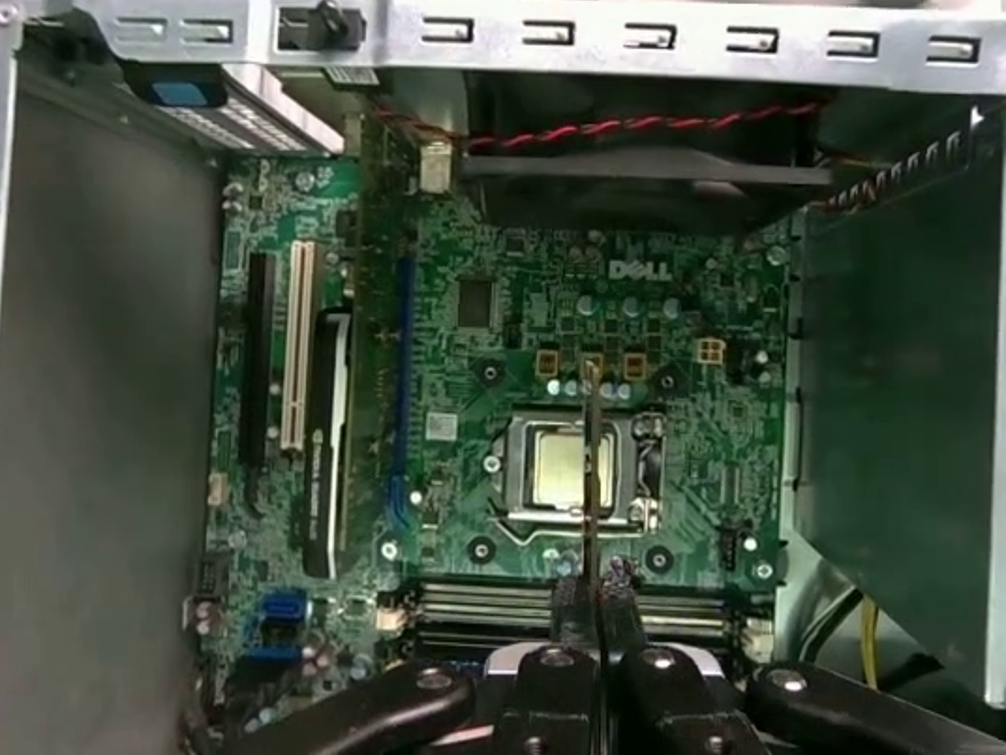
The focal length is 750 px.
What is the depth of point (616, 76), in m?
0.16
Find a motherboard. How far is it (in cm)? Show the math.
Pixel: (417, 350)
Endpoints: (214, 425), (782, 446)
Span in pixels = √((782 − 214)² + (446 − 425)²) = 568 px
Actual span ≈ 24.3 cm
Depth = focal length × actual span / span in pixels = 750 × 24.3 / 568 = 32.1 cm
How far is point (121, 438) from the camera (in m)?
0.26
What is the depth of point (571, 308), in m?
0.32
